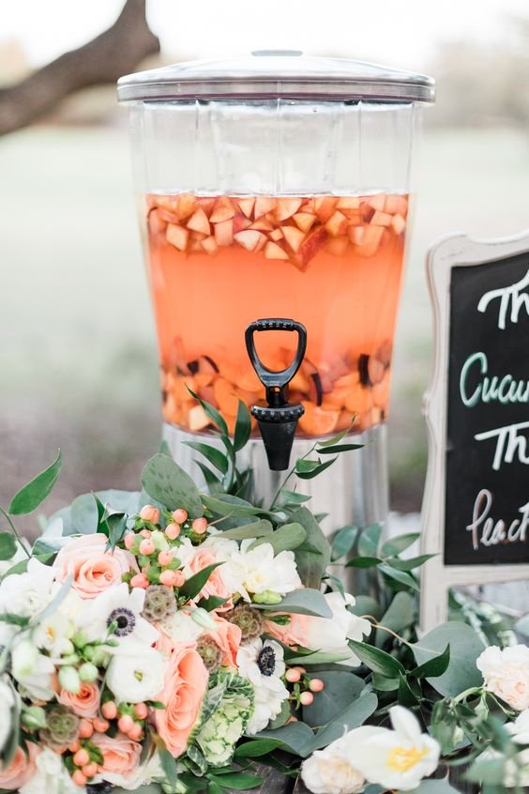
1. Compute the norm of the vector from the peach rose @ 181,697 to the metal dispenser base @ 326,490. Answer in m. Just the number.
0.225
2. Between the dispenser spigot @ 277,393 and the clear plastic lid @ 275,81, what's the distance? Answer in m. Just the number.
0.207
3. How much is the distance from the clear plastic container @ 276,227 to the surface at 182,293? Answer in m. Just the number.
0.094
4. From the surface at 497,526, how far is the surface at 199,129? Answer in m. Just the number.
0.367
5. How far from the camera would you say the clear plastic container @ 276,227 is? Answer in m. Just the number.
0.915
